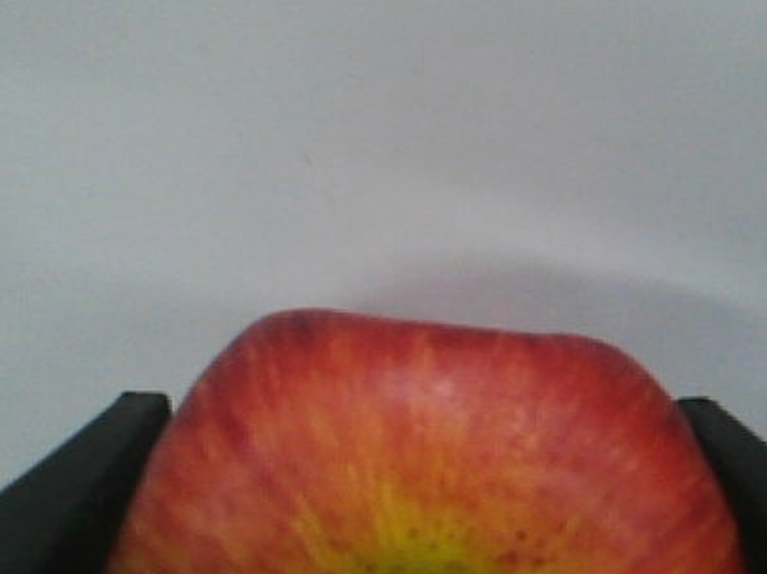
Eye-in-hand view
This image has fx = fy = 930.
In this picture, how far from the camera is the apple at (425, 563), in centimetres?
approximately 8.8 cm
